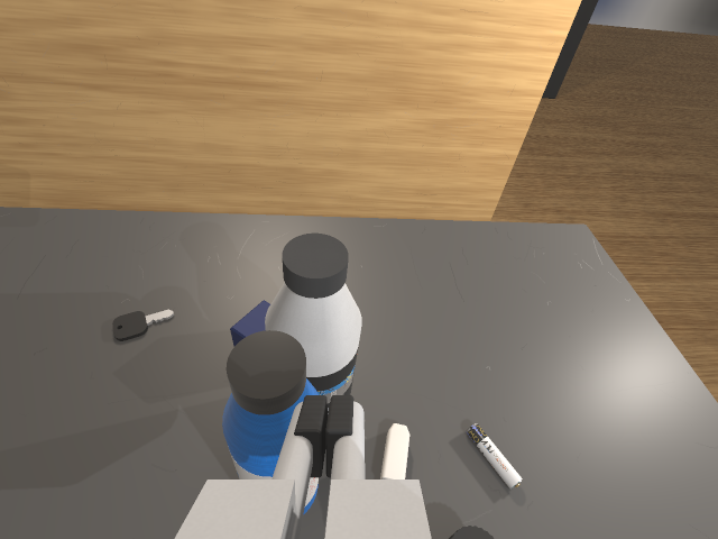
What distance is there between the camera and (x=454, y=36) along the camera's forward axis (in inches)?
21.34

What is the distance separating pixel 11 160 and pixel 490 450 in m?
0.778

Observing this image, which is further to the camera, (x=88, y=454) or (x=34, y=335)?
(x=34, y=335)

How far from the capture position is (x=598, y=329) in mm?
373

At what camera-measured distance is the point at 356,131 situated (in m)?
0.629

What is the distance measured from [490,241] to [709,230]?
179.3 cm

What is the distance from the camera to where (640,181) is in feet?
6.247

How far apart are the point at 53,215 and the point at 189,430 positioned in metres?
0.295

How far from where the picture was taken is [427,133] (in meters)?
0.640

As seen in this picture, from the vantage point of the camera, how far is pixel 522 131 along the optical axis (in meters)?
0.650

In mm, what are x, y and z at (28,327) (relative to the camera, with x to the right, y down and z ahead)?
(-263, 46, 318)

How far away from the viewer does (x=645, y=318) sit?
15.30 inches

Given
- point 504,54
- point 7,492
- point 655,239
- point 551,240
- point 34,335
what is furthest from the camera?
point 655,239

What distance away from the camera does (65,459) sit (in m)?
0.254

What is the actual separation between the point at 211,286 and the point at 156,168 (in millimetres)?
389

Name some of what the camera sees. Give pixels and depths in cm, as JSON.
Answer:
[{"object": "bottle", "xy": [266, 402], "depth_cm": 14.5}, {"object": "battery", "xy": [494, 456], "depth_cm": 27.1}, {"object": "key", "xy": [137, 323], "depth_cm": 32.5}, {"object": "plug", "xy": [395, 453], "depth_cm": 26.3}]

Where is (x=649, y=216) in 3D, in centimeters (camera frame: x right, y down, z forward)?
(123.4, -22.7, 169.8)

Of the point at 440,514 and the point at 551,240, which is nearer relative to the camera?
the point at 440,514
